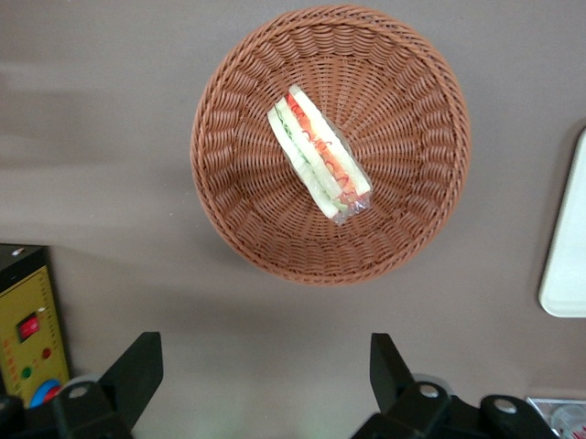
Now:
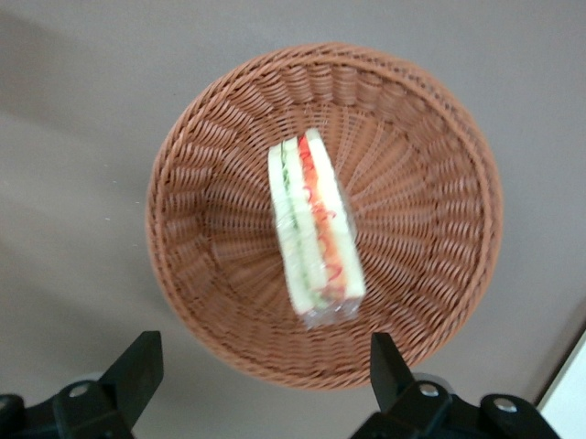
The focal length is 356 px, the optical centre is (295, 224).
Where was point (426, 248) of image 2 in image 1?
[416, 143]
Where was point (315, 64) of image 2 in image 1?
[276, 36]
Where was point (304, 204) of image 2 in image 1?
[307, 143]
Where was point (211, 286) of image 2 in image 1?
[265, 233]
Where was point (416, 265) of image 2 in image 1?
[413, 160]
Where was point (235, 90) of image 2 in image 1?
[226, 80]
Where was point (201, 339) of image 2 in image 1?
[273, 272]
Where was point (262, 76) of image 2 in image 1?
[241, 61]
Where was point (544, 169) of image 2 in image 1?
[492, 40]
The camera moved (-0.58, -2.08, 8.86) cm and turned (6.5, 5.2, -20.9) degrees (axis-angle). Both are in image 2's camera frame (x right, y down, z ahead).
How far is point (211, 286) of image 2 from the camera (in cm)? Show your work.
Same point in image 1: (265, 233)
Lens distortion: small
With the camera's turn undone = (265, 233) rotated by (-6.5, -5.2, 20.9) degrees = (224, 256)
Disparity in y = 256 - 286 = -30 px
Pixels from centre = 256 - 224 = 32 px
Depth = (focal length * move down - pixels from centre * move ahead) / disparity = (356 * (-2.08) - 32 * 8.86) / (-30) = (-740.48 - 283.52) / (-30) = -1024 / (-30) = 34.1 cm
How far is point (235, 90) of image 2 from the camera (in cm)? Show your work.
Same point in image 1: (226, 80)
Lens distortion: small
With the camera's turn undone = (226, 80) rotated by (-6.5, -5.2, 20.9) degrees = (244, 102)
Disparity in y = 102 - 90 = 12 px
Pixels from centre = 102 - 224 = -122 px
Depth = (focal length * move down - pixels from centre * move ahead) / disparity = (356 * (-2.08) - (-122) * 8.86) / 12 = (-740.48 - (-1080.92)) / 12 = 340.44 / 12 = 28.4 cm
